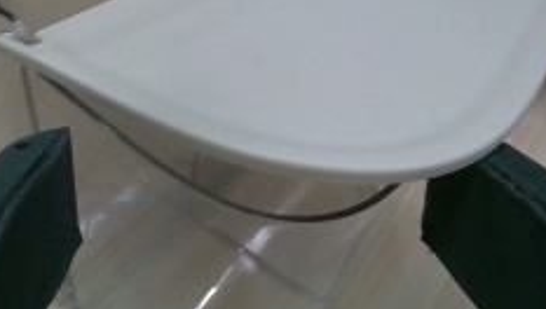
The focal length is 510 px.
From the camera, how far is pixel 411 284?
229 mm

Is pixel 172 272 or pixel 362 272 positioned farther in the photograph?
pixel 362 272

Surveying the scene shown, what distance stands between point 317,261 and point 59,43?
0.161 m

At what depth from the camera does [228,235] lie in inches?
8.88

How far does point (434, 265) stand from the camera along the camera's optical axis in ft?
0.782

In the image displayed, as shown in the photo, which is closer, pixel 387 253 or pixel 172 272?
pixel 172 272

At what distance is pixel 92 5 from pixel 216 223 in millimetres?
136

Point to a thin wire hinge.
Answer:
(19, 29)

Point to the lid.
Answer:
[338, 45]

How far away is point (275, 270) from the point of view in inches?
8.60

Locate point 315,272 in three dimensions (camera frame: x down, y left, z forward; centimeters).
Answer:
(5.0, -1.7, 22.2)

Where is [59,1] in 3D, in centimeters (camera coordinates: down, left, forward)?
(-3.4, 4.7, 10.7)

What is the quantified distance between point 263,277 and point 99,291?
0.218 ft

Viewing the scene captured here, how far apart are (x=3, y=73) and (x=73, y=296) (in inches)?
4.16

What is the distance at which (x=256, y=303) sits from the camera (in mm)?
206

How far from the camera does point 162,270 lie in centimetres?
20.6

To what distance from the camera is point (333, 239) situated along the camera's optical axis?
23.7 centimetres

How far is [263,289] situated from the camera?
0.692 feet
